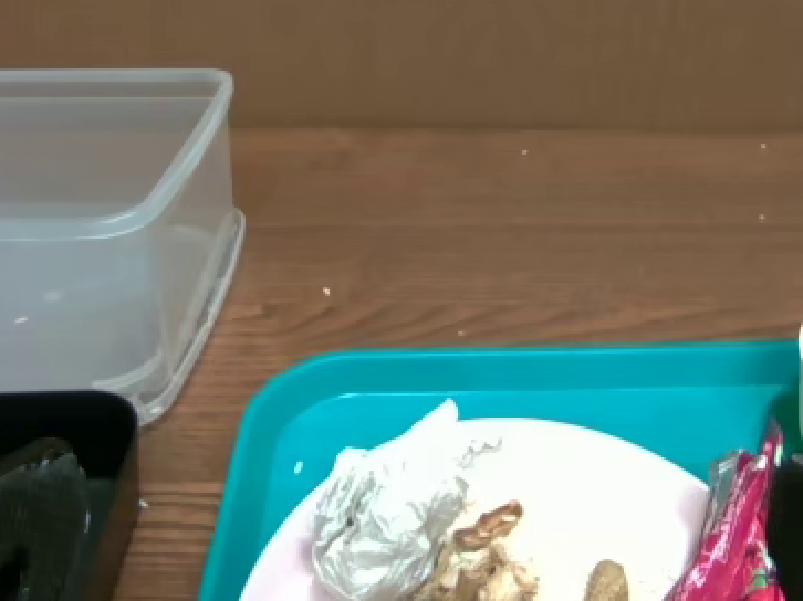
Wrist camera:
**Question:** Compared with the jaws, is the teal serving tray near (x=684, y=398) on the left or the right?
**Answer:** Right

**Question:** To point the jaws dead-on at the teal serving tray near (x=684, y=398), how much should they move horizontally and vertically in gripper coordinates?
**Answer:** Right: 4.7 in; down: 5.8 in

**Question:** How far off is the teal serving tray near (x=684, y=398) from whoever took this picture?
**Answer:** 13.2 in

